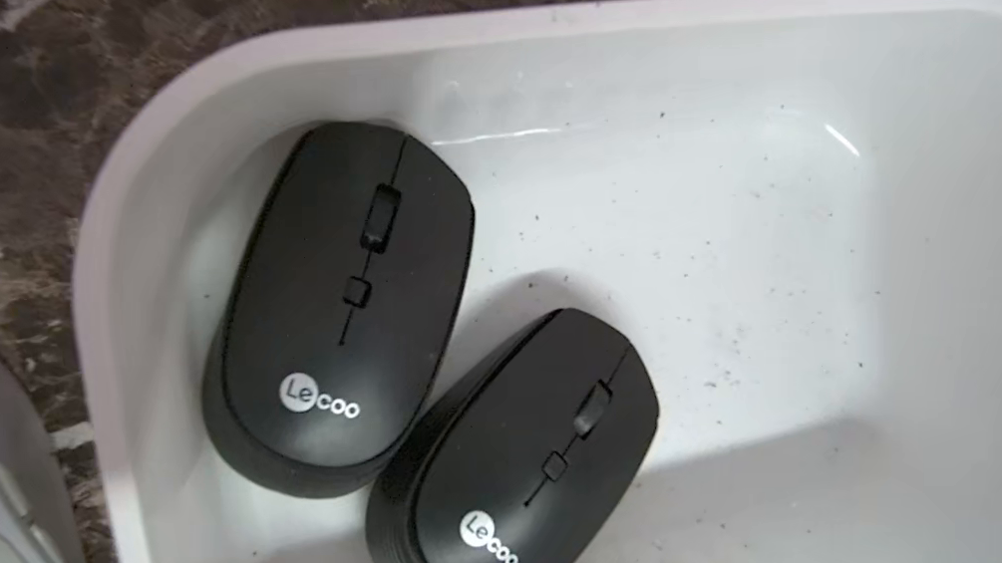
Can the hand, opened 10 centimeters, get around the black mouse @ (x=327, y=348)?
[A] Yes
[B] No
A
length the black mouse @ (x=327, y=348) please
[A] 9.4 centimeters
[B] 4.5 centimeters
A
How far is the black mouse @ (x=327, y=348) from me, looking through this camera?
[A] 61.0 centimeters
[B] 9.2 centimeters
[C] 32.4 centimeters
[D] 17.2 centimeters
D
